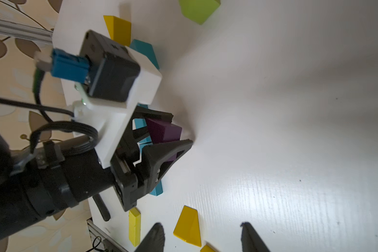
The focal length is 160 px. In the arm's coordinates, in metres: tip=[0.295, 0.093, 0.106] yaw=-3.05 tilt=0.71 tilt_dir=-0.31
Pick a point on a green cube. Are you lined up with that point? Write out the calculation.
Green cube: at (198, 8)
Spot straight below the gripper: (260, 175)
Offset right in the image ≈ -0.070 m
Offset up in the image ≈ 0.160 m
Image right, in the arm's axes = (cos(yaw), sin(yaw)) = (cos(-3.05), sin(-3.05)) = (-0.996, -0.091)
Image up, in the arm's axes = (-sin(yaw), cos(yaw)) = (0.091, -0.996)
Move = offset right × image right + offset up × image up = -0.070 × (-0.996, -0.091) + 0.160 × (0.091, -0.996) = (0.084, -0.153) m
Target = tip + move = (0.295, 0.093) + (0.084, -0.153) = (0.379, -0.060) m
Distance to move = √(0.084² + (-0.153)²) = 0.175 m
Lined up (within 0.02 m)? 0.175 ≥ 0.02, so no
